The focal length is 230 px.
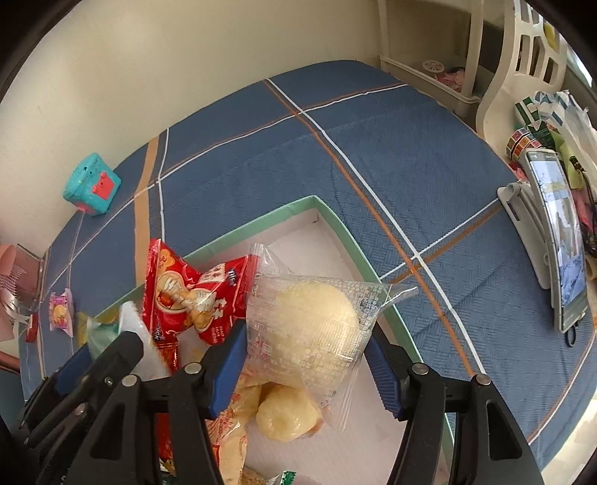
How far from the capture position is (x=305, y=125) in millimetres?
231

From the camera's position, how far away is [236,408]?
0.111 meters

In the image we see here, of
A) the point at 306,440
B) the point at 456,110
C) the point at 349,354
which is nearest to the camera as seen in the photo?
the point at 349,354

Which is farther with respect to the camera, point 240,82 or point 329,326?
point 240,82

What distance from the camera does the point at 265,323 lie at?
0.106 m

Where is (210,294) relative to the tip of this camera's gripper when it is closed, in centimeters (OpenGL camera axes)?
(-5.7, 1.8, -0.2)

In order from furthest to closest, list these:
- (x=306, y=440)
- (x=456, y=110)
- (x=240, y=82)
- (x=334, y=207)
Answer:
1. (x=240, y=82)
2. (x=456, y=110)
3. (x=334, y=207)
4. (x=306, y=440)

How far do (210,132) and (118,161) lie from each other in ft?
0.779

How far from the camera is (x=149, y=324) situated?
116mm

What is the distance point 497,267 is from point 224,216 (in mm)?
245

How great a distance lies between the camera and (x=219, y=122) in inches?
10.72

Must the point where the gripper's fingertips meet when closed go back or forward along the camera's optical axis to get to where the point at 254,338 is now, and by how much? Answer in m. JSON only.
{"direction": "back", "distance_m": 0.022}

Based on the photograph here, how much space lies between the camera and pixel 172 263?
130 millimetres

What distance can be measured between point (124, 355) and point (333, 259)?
14.8 centimetres

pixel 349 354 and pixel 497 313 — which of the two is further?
pixel 497 313

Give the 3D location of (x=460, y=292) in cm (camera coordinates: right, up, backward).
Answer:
(11.7, -2.1, -14.0)

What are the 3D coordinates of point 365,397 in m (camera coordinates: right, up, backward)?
(0.040, -0.087, -0.127)

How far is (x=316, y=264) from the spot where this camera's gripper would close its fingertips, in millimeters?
52

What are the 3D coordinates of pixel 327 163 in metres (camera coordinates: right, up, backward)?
(0.024, 0.094, -0.202)

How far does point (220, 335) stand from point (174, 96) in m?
0.398

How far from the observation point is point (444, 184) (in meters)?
0.175

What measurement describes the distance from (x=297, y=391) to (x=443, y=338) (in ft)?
0.339

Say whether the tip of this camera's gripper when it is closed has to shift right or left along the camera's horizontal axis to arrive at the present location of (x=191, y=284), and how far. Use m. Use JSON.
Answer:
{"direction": "left", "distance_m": 0.071}

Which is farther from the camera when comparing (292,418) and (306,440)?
(306,440)

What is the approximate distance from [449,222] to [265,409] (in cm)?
19.0

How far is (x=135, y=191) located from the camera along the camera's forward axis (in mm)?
255

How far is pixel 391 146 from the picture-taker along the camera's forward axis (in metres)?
0.200
